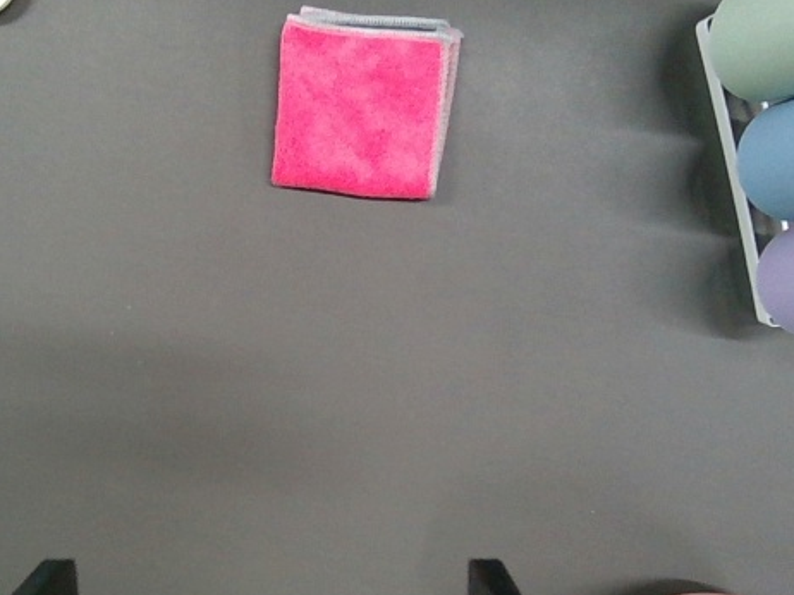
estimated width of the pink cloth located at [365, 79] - 11.9 centimetres
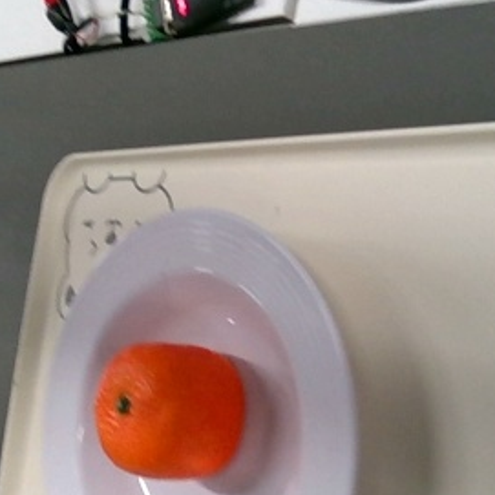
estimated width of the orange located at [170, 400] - 7.0 centimetres
